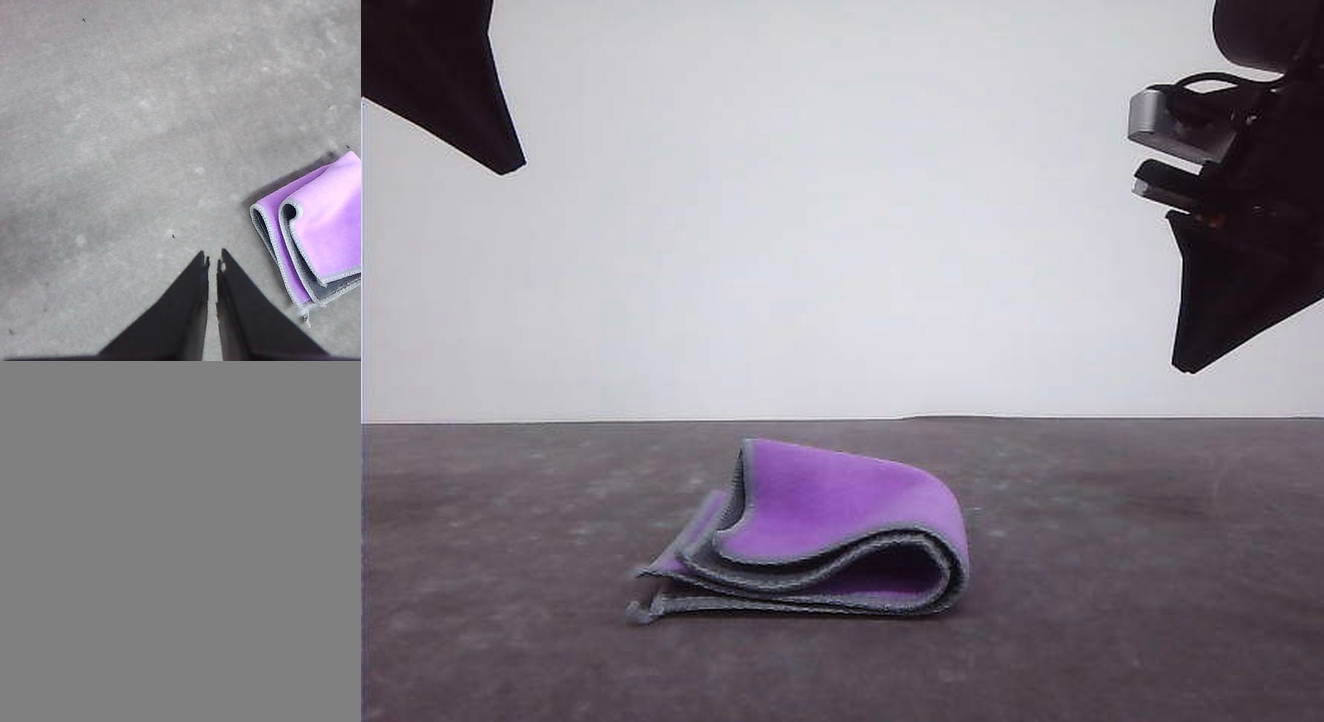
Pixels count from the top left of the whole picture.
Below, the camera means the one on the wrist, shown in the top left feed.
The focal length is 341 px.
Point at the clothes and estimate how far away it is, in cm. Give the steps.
Location: (334, 229)
Edge pixels: (301, 177), (357, 285)
Size in the image = sqrt((357 - 301)^2 + (285 - 177)^2) = 122 px
True size: about 11.9 cm
Distance from the camera = focal length * true size / size in the image = 341 * 11.9 / 122 = 33.3 cm
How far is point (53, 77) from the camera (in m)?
0.342
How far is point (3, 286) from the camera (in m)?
0.283
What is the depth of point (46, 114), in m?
0.330
